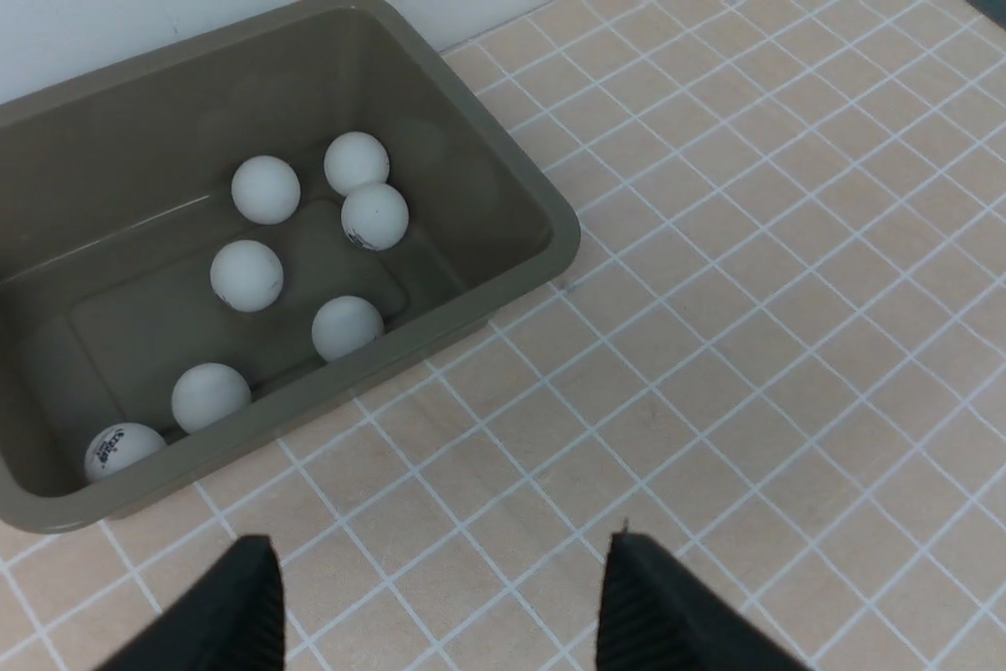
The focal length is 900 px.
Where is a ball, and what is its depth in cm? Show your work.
Pixel: (245, 264)
Opposite edges: (221, 250), (272, 301)
Span in pixels = √((272 − 221)² + (301 − 250)²) = 72 px
True span ≈ 3.9 cm
Depth = focal length × true span ÷ span in pixels = 900 × 3.9 ÷ 72 = 48.8 cm
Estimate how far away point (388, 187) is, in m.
0.533
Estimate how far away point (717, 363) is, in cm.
53.3
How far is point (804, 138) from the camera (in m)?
0.630
